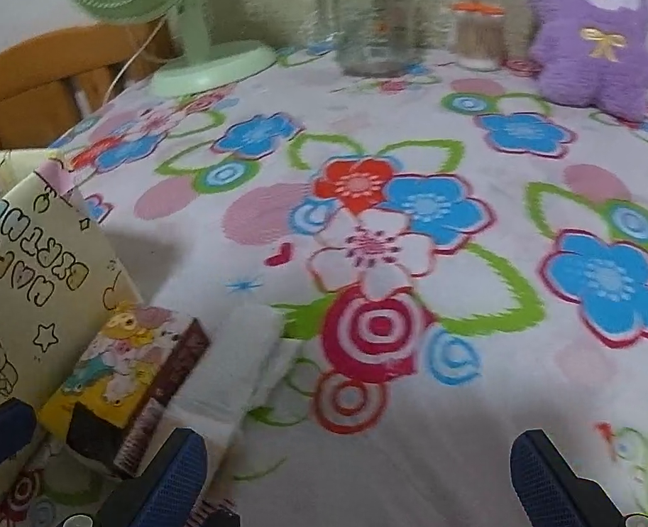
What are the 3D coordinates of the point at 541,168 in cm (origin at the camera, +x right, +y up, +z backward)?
(15.1, 7.1, -27.7)

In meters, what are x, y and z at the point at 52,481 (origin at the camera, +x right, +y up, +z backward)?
(-0.125, -0.091, -0.150)

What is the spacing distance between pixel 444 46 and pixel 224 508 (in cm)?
55.9

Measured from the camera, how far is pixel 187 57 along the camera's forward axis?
0.510 meters

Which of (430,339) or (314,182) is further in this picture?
(314,182)

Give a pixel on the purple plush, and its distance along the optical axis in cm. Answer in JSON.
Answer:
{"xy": [592, 30], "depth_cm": 31.9}

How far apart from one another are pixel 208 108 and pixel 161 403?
0.359 meters

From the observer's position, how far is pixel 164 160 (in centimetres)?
35.2

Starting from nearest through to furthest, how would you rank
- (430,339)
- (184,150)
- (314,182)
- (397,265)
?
(430,339), (397,265), (314,182), (184,150)

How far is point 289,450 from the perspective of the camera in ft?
0.502

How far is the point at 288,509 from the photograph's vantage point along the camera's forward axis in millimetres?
136

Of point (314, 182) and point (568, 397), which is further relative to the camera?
point (314, 182)

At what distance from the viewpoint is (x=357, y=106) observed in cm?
37.9

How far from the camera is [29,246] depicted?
0.140m

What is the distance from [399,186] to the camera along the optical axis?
0.891 feet

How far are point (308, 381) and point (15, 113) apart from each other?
3.580 ft

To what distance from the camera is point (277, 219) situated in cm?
26.0

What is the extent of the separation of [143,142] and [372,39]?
0.248 m
